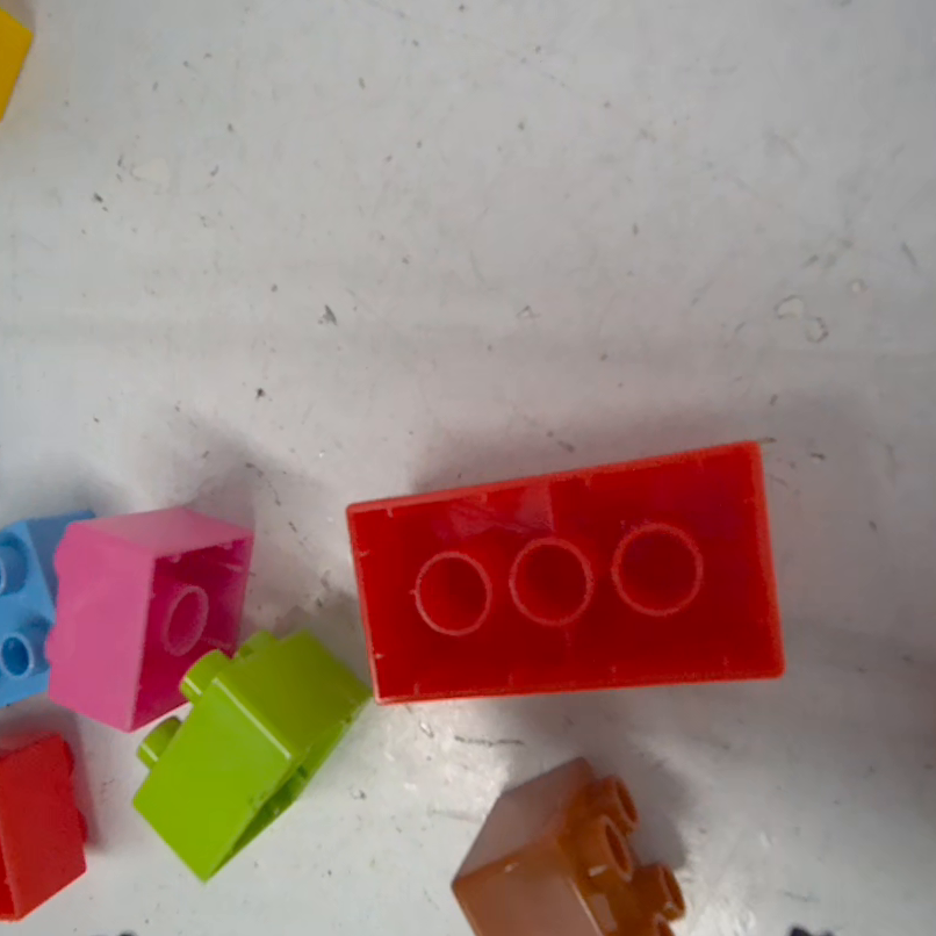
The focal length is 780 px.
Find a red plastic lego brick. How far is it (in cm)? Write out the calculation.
Position in the image: (583, 580)
Endpoints: (361, 605), (771, 558)
Size in pixels = sqrt((771 - 361)^2 + (605 - 558)^2) = 413 px
True size: about 6.3 cm
Depth = focal length * true size / size in pixels = 780 * 6.3 / 413 = 11.9 cm
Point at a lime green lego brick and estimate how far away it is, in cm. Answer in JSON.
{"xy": [235, 763], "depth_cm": 12.9}
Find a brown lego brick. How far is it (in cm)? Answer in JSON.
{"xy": [575, 913], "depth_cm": 11.5}
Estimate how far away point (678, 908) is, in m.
0.13
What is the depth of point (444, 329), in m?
0.14
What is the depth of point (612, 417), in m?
0.14
